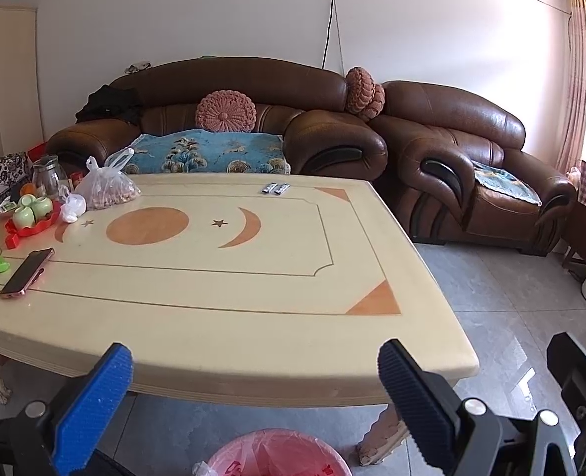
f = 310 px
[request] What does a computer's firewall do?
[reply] A firewall filters network traffic to block unwanted connections.
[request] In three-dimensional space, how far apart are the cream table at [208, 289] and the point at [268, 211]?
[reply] 32.9 centimetres
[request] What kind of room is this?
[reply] A living room
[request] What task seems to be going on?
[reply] The gripper is open in front of a table, but no clear task has started yet.
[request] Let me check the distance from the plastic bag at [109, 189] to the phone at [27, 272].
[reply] 37.2 centimetres
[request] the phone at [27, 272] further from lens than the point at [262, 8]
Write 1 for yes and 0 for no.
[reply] 0
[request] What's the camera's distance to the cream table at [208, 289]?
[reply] 49.9 centimetres
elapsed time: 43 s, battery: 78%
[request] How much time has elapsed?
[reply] The elapsed time is 43 seconds.
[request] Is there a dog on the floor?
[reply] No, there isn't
